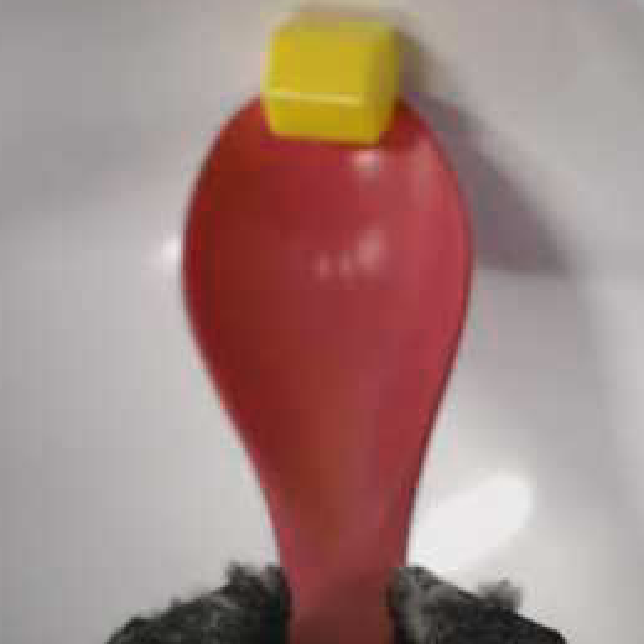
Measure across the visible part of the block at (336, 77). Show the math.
Physical size ≈ 1.6 cm
Endpoints: (264, 71), (397, 83)
Apparent size = √((397 - 264)² + (83 - 71)²) = 134 px
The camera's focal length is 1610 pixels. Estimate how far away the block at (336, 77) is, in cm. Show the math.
Depth = focal length · physical size / apparent size = 1610 · 1.6 / 134 = 19.2 cm
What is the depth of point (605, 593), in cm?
22.3
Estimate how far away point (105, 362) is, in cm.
24.6
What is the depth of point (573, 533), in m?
0.23
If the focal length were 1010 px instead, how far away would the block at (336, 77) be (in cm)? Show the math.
Depth = focal length · physical size / apparent size = 1010 · 1.6 / 134 = 12.1 cm
